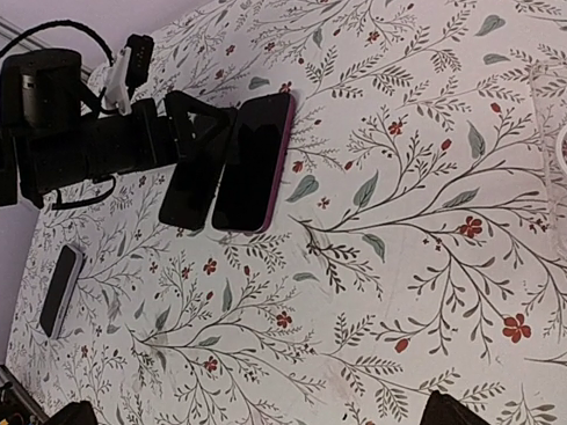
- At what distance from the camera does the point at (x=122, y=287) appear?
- ~45.8 cm
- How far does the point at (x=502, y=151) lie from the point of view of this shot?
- ~25.4 cm
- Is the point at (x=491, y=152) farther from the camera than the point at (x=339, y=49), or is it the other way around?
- the point at (x=339, y=49)
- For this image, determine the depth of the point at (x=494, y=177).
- ~25.3 cm
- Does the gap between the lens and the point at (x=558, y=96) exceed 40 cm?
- no
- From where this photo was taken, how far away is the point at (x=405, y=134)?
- ~30.6 cm
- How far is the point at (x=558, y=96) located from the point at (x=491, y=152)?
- ~7.2 cm
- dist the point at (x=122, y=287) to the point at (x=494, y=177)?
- ~42.2 cm
